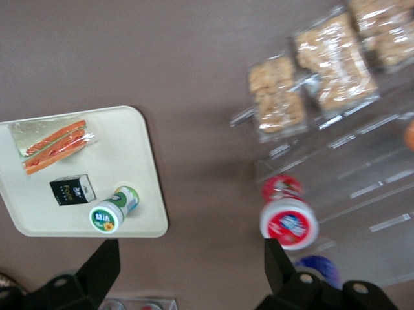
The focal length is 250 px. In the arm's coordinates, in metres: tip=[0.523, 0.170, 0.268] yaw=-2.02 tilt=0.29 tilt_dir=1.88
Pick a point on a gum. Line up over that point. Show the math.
Gum: at (113, 209)
Where the gripper would land: (239, 133)
Gap right in the image: about -0.196 m
Gap up in the image: about -0.112 m
Image right, in the arm's axes = (cos(yaw), sin(yaw)) = (cos(-2.02), sin(-2.02)) = (-0.434, -0.901)
Image up, in the arm's axes = (-sin(yaw), cos(yaw)) = (0.901, -0.434)
Move = gap right * image right + gap up * image up = -0.196 * (-0.434, -0.901) + (-0.112) * (0.901, -0.434) = (-0.016, 0.225) m
New position = tip + move = (0.523, 0.170) + (-0.016, 0.225) = (0.507, 0.395) m
Distance to move = sqrt((-0.016)^2 + 0.225^2) = 0.226 m
Lined up to begin with (within 0.02 m)? 0.226 >= 0.02, so no
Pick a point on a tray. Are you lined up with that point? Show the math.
Tray: at (139, 168)
Where the gripper would land: (239, 133)
Gap right in the image: about -0.186 m
Gap up in the image: about -0.071 m
Image right, in the arm's axes = (cos(yaw), sin(yaw)) = (cos(-2.02), sin(-2.02)) = (-0.434, -0.901)
Image up, in the arm's axes = (-sin(yaw), cos(yaw)) = (0.901, -0.434)
Move = gap right * image right + gap up * image up = -0.186 * (-0.434, -0.901) + (-0.071) * (0.901, -0.434) = (0.017, 0.198) m
New position = tip + move = (0.523, 0.170) + (0.017, 0.198) = (0.540, 0.368) m
Distance to move = sqrt(0.017^2 + 0.198^2) = 0.199 m
Lined up (within 0.02 m)? 0.199 >= 0.02, so no
